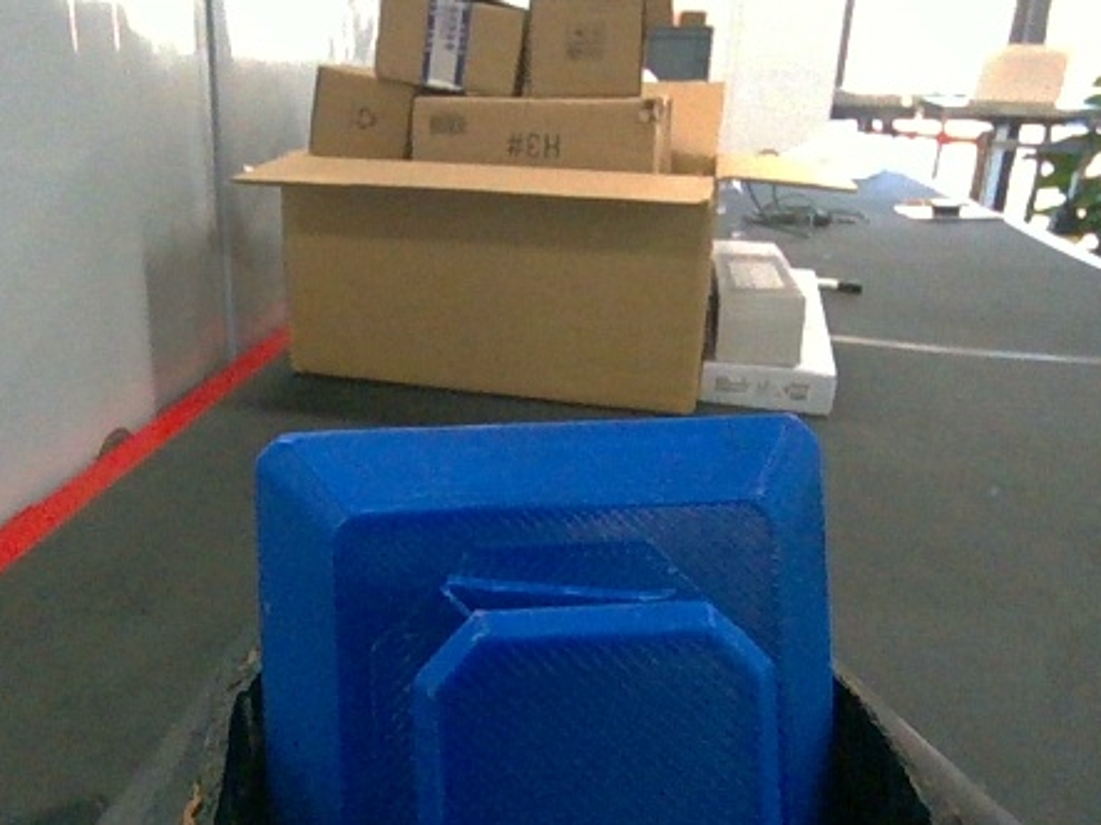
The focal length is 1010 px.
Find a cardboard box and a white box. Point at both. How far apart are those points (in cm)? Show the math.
Cardboard box: pixel (446, 38), depth: about 107.8 cm
White box: pixel (759, 299), depth: about 108.5 cm
Difference in the image plane: about 43.9 cm
Depth difference = 108.5 - 107.8 = 0.7 cm
Total distance = sqrt(difference in the image plane^2 + depth difference^2) = sqrt(43.9^2 + 0.7^2) = 43.9 cm
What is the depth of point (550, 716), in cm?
6.9
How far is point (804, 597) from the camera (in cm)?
7.8
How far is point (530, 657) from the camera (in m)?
0.068
